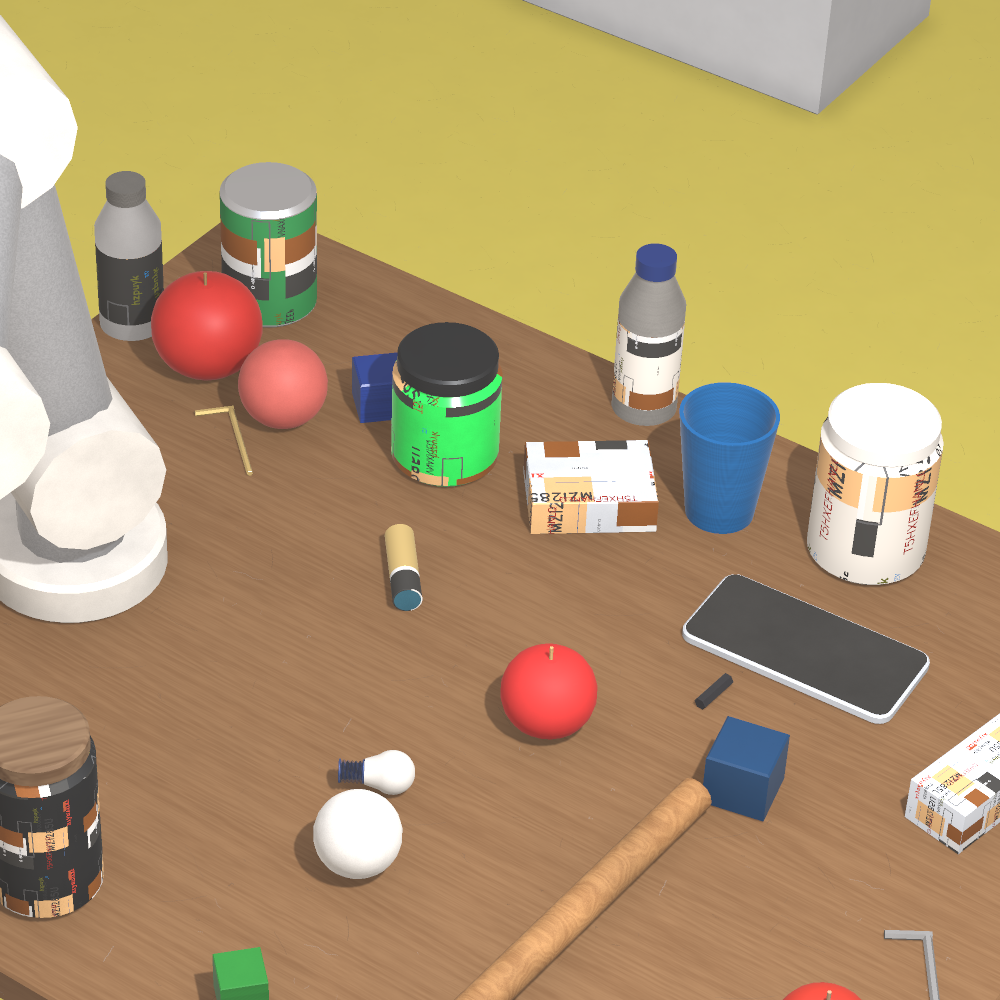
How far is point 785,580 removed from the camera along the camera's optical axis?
2.24 m

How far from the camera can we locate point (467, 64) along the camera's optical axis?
4141 millimetres

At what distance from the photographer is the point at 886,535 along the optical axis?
2.20 m

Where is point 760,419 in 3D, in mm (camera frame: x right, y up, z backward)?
(188, 58, -2263)

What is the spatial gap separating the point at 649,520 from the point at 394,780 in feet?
1.08

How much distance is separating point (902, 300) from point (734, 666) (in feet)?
5.50

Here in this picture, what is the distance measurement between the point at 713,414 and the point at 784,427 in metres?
1.32

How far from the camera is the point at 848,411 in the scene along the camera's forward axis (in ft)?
7.19

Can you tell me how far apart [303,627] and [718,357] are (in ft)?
5.14

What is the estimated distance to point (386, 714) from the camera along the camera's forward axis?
2123 millimetres

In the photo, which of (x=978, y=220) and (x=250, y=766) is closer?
(x=250, y=766)

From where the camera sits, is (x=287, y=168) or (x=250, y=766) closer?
(x=250, y=766)

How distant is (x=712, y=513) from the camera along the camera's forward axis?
2.26 m

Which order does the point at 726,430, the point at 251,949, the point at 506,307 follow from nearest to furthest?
the point at 251,949 → the point at 726,430 → the point at 506,307

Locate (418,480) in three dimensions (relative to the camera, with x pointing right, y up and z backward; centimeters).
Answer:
(-6.0, 1.4, -230.1)

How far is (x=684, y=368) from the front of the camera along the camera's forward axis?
3661mm

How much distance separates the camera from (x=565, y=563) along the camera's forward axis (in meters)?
2.25

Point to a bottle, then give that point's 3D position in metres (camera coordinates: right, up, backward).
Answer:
(649, 340), at (0.110, 0.118, -2.316)
